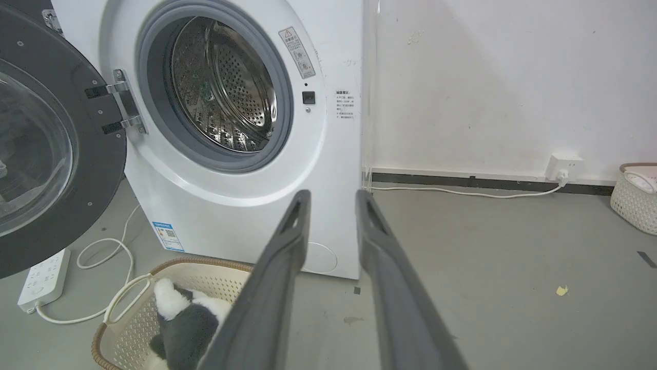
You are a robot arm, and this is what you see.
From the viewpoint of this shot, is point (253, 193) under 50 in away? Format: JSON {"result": true}
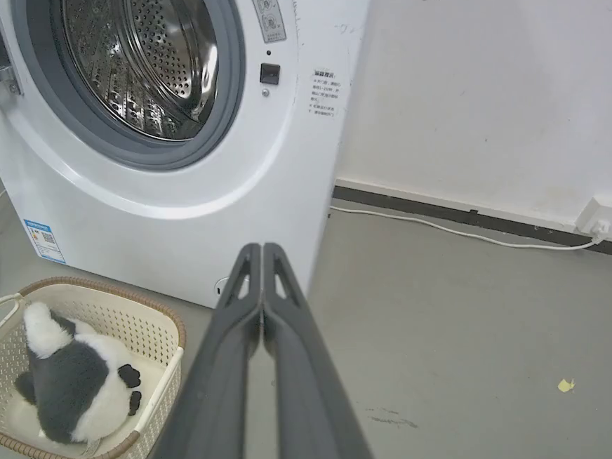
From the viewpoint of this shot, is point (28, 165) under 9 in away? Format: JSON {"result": false}
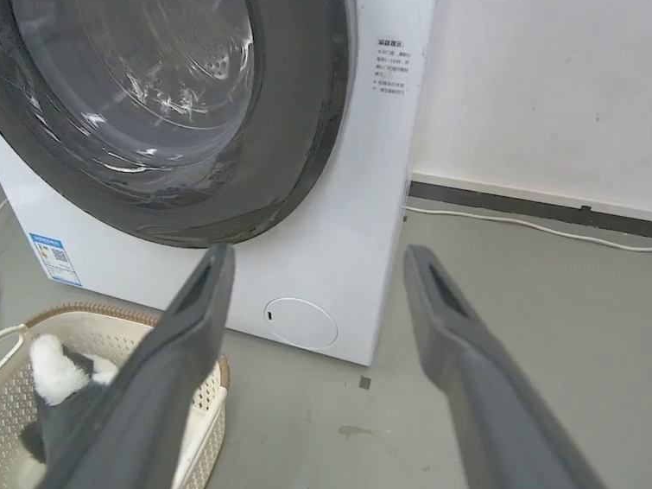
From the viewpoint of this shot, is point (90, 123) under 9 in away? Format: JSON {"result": false}
